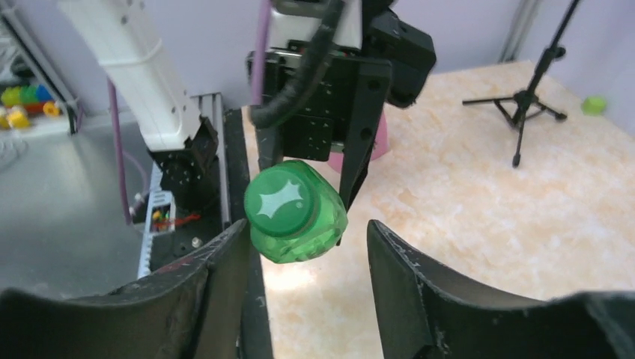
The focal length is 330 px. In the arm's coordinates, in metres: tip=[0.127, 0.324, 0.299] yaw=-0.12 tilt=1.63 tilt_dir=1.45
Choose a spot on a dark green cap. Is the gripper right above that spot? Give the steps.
Dark green cap: at (279, 200)
Going straight down, the gripper lands at: (309, 226)
Error right in the picture ≈ -0.012 m
Error up in the picture ≈ -0.004 m
Picture right, in the arm's axes = (cos(yaw), sin(yaw)) = (cos(-0.12), sin(-0.12)) = (0.993, -0.120)
Picture up, in the arm's axes = (-sin(yaw), cos(yaw)) = (0.120, 0.993)
Move = error right × picture right + error up × picture up = -0.012 × (0.993, -0.120) + (-0.004) × (0.120, 0.993) = (-0.012, -0.003) m
Goal = tip + move = (0.127, 0.324) + (-0.012, -0.003) = (0.115, 0.321) m
Length of the move = √((-0.012)² + (-0.003)²) = 0.012 m
Lined up (within 0.02 m)? 0.012 < 0.02, so yes
